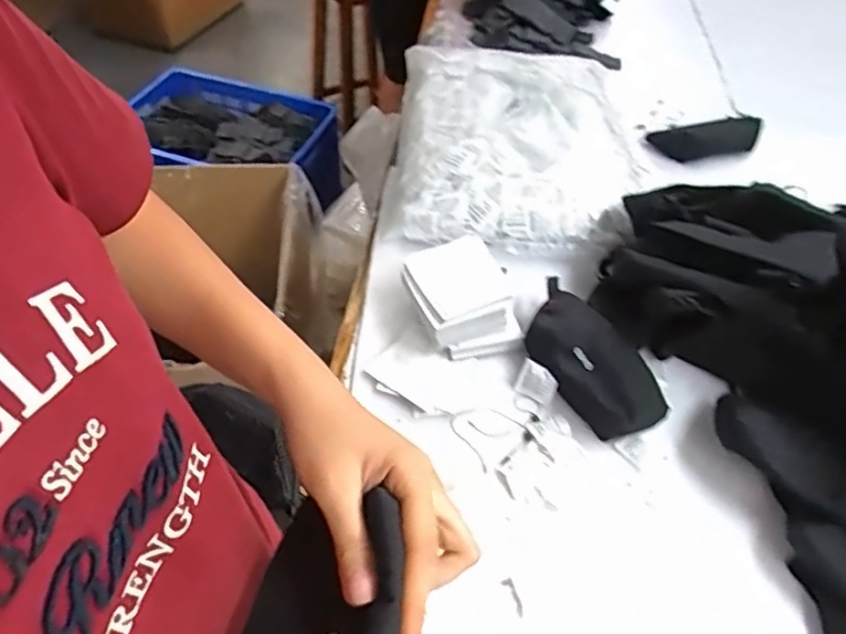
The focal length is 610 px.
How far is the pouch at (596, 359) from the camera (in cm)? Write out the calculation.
Endpoints: (546, 283), (666, 414)
Actual size ≈ 20.4 cm
Apparent size = √((666 - 546)² + (414 - 283)²) = 178 px
Depth = focal length × actual size / apparent size = 610 × 20.4 / 178 = 69.9 cm
